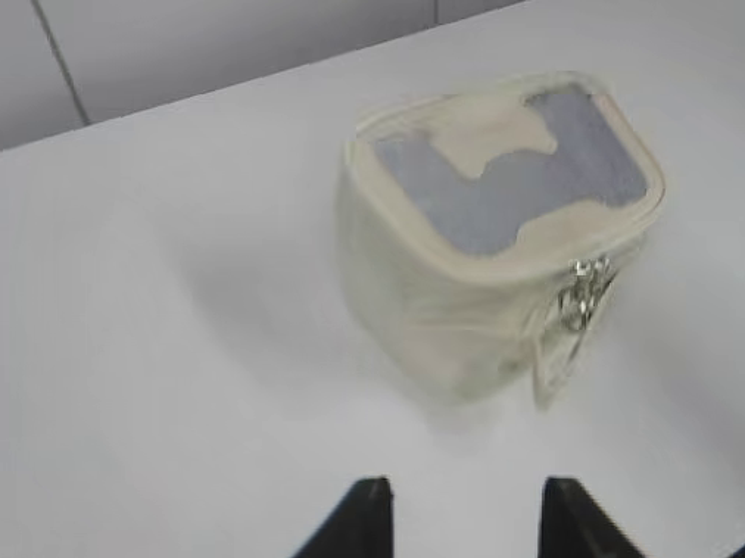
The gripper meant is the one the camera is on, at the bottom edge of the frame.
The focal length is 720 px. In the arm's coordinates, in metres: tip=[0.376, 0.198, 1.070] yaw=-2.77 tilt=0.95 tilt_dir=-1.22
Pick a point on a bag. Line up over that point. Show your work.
Bag: at (495, 251)
Where the gripper would land: below the image
Gap right in the image ≈ 0.028 m
Gap up in the image ≈ 0.234 m
Image right, in the arm's axes = (cos(yaw), sin(yaw)) = (cos(-2.77), sin(-2.77)) = (-0.932, -0.363)
Image up, in the arm's axes = (-sin(yaw), cos(yaw)) = (0.363, -0.932)
Move = gap right × image right + gap up × image up = 0.028 × (-0.932, -0.363) + 0.234 × (0.363, -0.932) = (0.059, -0.228) m
New position = tip + move = (0.376, 0.198) + (0.059, -0.228) = (0.435, -0.030) m
Distance to move = √(0.059² + (-0.228)²) = 0.236 m
Lined up already (within 0.02 m)? 0.236 ≥ 0.02, so no
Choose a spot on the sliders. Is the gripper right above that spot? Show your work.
Sliders: at (583, 296)
Where the gripper would land: below the image
Gap right in the image ≈ 0.089 m
Gap up in the image ≈ 0.238 m
Image right, in the arm's axes = (cos(yaw), sin(yaw)) = (cos(-2.77), sin(-2.77)) = (-0.932, -0.363)
Image up, in the arm's axes = (-sin(yaw), cos(yaw)) = (0.363, -0.932)
Move = gap right × image right + gap up × image up = 0.089 × (-0.932, -0.363) + 0.238 × (0.363, -0.932) = (0.003, -0.254) m
New position = tip + move = (0.376, 0.198) + (0.003, -0.254) = (0.379, -0.056) m
Distance to move = √(0.003² + (-0.254)²) = 0.254 m
Lined up (within 0.02 m)? 0.254 ≥ 0.02, so no
